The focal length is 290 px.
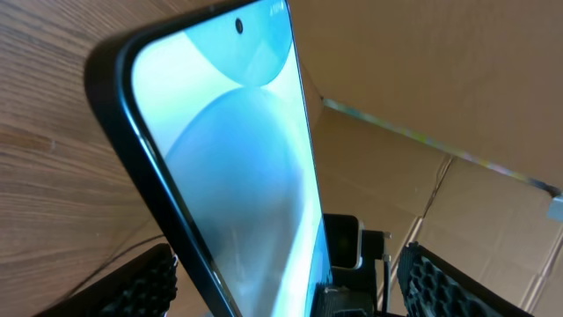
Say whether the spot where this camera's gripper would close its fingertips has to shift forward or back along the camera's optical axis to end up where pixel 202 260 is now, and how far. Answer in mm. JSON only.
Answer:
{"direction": "back", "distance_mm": 39}

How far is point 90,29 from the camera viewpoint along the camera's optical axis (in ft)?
1.083

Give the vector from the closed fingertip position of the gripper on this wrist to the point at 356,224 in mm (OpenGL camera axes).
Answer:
(60, -19, -132)

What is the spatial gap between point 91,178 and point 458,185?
91.7 centimetres

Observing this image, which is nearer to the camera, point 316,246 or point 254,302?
point 254,302

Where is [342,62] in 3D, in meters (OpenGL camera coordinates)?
(0.140, 0.223, -0.662)

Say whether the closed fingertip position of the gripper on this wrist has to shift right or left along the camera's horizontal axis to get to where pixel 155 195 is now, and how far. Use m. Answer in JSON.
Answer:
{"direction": "left", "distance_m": 0.020}

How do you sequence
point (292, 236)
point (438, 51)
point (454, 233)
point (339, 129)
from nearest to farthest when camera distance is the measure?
1. point (292, 236)
2. point (438, 51)
3. point (454, 233)
4. point (339, 129)

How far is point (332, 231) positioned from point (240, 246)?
17.3cm

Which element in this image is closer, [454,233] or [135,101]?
[135,101]

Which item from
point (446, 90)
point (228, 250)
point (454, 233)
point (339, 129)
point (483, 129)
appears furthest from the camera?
point (339, 129)

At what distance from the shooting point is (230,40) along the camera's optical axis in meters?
0.060

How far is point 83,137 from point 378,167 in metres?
0.810

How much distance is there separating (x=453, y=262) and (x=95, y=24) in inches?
37.97

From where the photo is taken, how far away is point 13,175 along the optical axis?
12.85 inches

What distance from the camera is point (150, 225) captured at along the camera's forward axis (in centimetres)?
54.4

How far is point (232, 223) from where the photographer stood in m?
0.066

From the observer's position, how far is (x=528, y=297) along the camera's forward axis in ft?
2.414

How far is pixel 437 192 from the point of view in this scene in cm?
86.3

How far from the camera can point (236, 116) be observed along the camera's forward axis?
0.064 metres

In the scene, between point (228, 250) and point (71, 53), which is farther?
point (71, 53)

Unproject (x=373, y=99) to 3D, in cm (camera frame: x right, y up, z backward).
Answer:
(24.8, 16.3, -77.8)

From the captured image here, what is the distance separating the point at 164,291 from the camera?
0.085m

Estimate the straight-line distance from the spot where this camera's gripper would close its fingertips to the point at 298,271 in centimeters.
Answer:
2.1

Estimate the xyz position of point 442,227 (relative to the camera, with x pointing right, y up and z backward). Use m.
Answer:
(0.473, -0.202, -0.836)

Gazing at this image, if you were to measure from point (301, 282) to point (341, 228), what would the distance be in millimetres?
121

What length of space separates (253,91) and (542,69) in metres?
0.494
